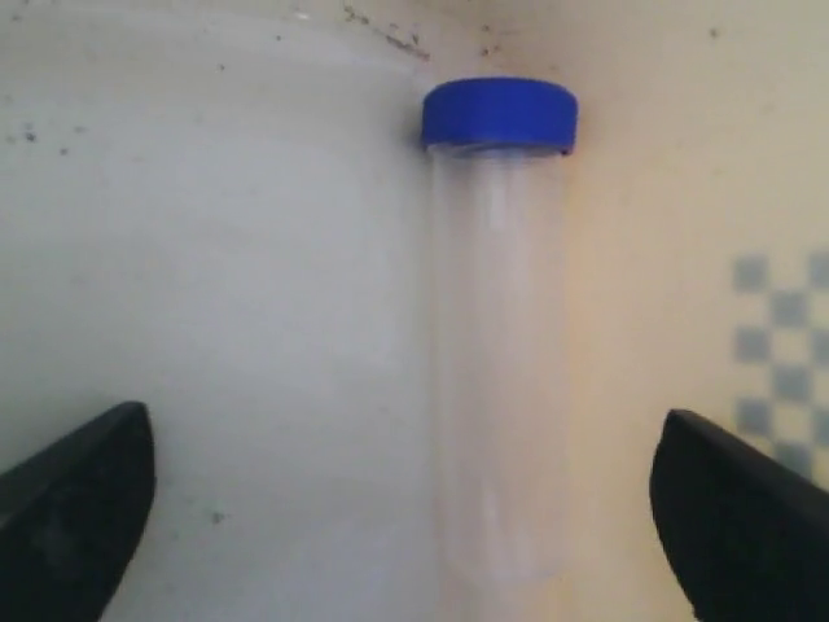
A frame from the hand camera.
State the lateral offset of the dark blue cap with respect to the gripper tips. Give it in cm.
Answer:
1.6 cm right.
